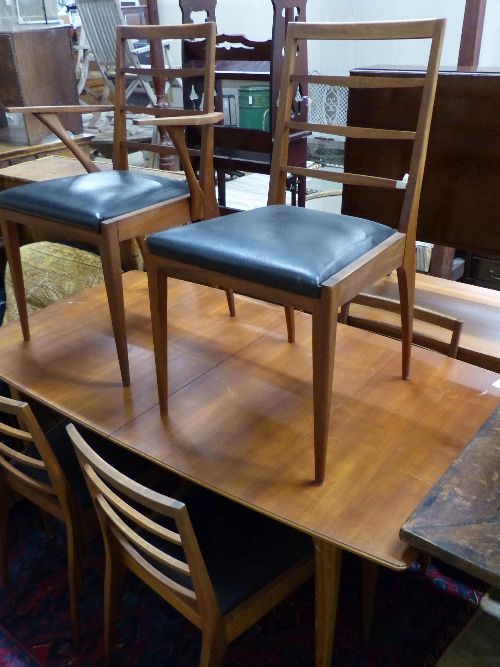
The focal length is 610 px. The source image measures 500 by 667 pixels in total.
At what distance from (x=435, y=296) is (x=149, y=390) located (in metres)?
1.11

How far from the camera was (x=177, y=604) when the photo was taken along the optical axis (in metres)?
1.26

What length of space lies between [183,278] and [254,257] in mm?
242

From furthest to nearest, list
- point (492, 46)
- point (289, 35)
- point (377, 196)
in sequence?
point (492, 46) → point (377, 196) → point (289, 35)

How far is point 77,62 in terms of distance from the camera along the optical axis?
6201 millimetres

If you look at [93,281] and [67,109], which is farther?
[93,281]

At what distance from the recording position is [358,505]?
1.25 metres

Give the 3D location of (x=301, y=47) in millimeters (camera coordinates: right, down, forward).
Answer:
(240, -1340, 2959)

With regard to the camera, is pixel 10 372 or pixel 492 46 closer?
pixel 10 372

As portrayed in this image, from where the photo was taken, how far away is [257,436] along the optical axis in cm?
147

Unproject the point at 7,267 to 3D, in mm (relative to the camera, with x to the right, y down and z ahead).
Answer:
(-926, -250, 2308)

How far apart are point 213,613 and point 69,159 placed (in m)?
2.44

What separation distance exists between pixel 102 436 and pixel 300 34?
1.16 m

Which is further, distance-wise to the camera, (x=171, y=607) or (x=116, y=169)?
(x=116, y=169)

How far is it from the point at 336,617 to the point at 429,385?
66 cm

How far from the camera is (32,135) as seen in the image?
3.16 meters

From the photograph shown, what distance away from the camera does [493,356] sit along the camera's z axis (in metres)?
1.80

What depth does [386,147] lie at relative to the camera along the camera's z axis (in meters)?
2.18

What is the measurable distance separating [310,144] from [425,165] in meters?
4.55

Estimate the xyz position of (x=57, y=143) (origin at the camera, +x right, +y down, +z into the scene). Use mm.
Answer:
(-1004, -990, 3201)

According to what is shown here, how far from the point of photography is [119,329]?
163cm

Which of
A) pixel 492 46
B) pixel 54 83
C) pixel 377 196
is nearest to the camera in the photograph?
pixel 377 196

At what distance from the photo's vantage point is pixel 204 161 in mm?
1812
